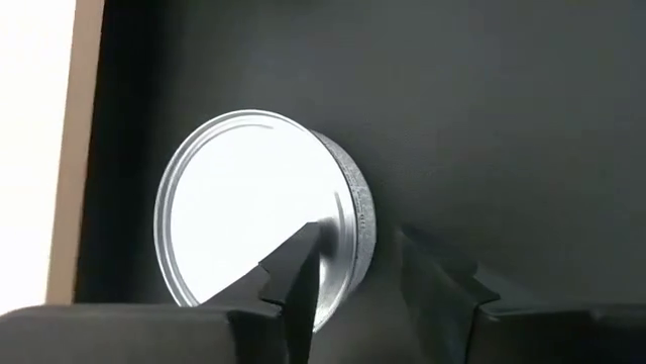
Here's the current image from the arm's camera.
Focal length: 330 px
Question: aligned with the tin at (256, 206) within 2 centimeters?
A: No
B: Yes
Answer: A

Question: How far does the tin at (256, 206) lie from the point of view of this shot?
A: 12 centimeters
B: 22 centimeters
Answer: A

